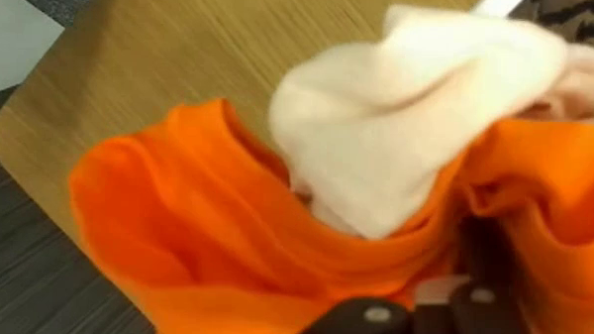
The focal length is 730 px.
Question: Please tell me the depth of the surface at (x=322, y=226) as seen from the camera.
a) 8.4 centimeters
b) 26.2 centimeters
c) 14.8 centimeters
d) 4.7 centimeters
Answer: c

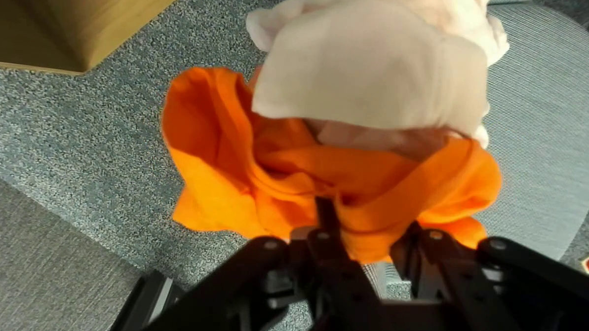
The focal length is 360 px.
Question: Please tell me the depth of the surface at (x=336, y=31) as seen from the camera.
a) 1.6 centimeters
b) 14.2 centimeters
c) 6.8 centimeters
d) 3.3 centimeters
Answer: b

